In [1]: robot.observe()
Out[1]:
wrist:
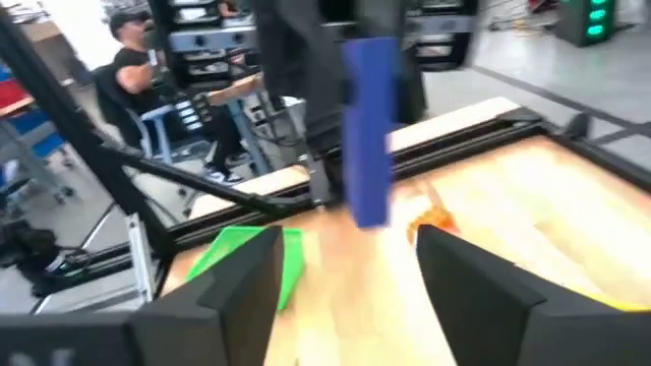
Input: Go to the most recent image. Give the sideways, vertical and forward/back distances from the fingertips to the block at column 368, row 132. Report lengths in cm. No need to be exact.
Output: 1 to the right / 3 up / 3 forward
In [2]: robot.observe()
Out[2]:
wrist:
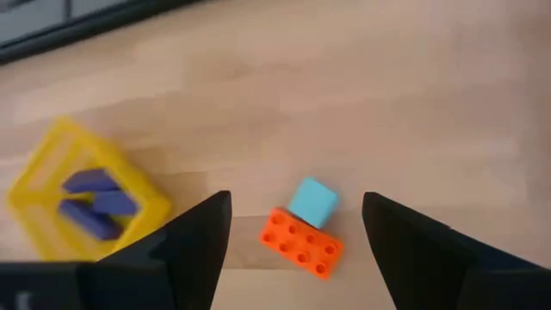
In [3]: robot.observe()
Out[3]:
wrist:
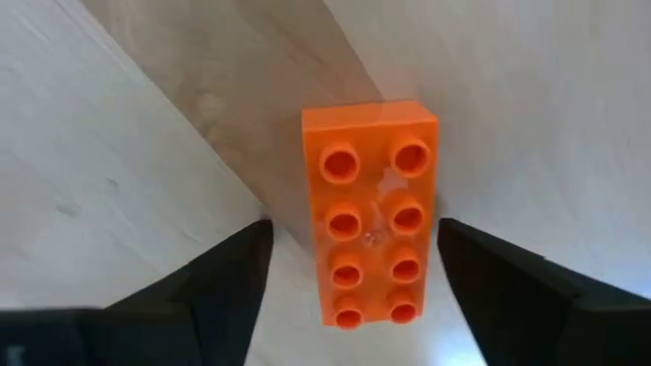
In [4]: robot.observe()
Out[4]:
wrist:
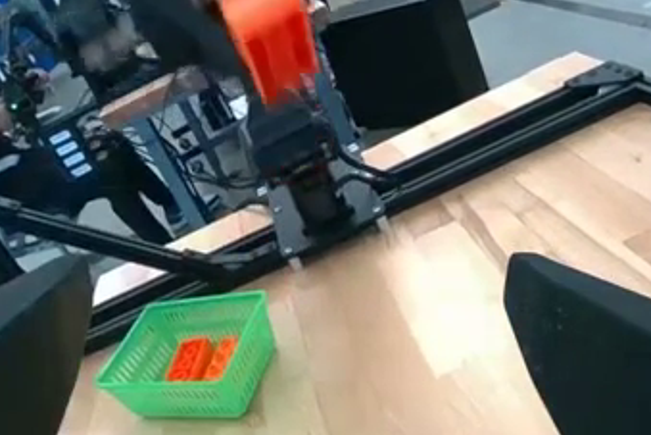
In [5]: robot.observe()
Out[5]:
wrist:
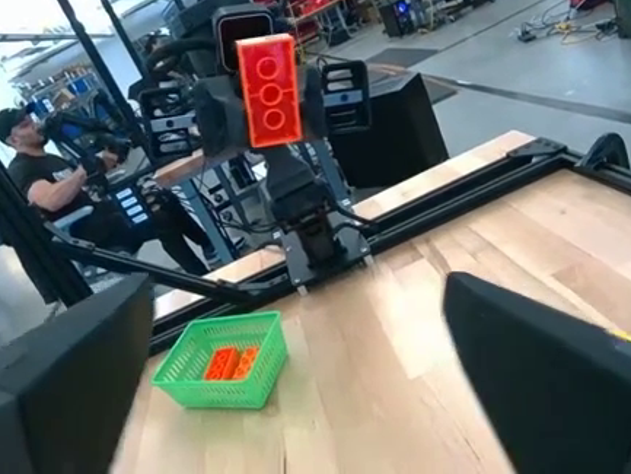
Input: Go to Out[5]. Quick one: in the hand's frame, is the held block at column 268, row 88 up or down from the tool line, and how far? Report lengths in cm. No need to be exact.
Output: 2 up
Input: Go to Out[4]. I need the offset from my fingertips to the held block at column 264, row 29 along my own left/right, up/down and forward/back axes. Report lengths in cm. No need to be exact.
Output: 0 to the left / 1 up / 20 forward
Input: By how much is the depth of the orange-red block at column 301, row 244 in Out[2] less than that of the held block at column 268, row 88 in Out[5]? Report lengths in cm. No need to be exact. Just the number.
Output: 8
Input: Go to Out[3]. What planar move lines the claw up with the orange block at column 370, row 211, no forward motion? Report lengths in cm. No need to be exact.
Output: 0 to the right / 2 up
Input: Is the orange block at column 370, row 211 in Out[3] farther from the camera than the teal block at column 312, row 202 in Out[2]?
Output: Nope.
